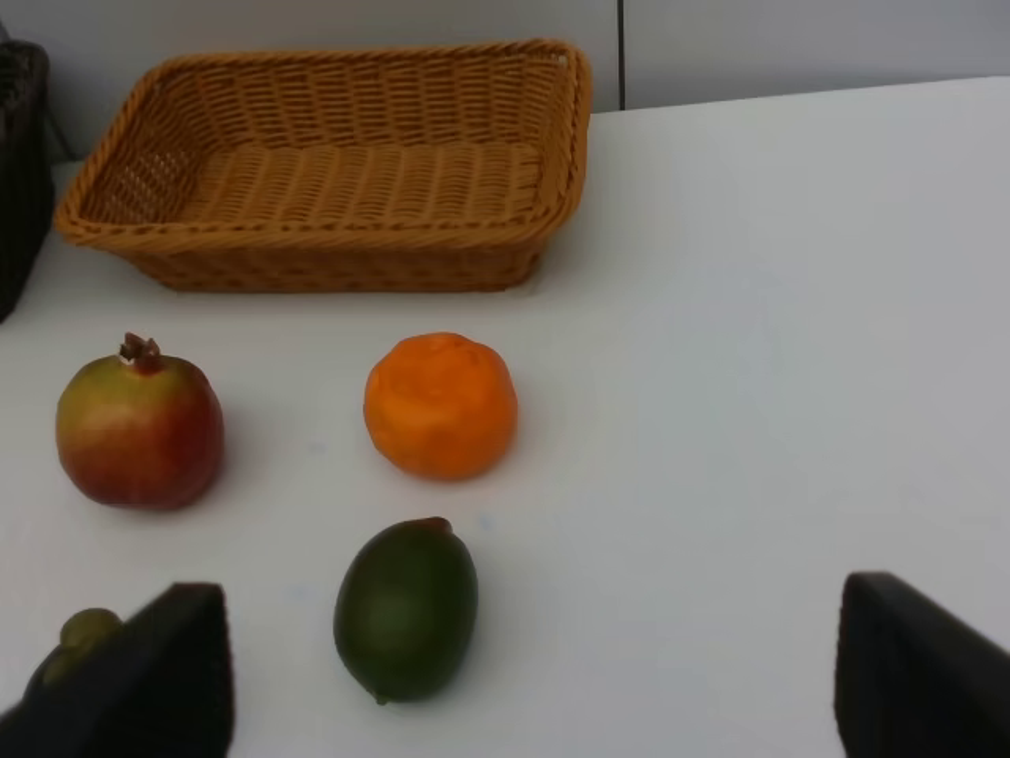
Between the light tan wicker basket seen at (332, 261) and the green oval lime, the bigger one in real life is the light tan wicker basket.
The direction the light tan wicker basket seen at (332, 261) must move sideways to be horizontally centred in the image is right.
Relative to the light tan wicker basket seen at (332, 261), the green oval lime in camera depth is closer.
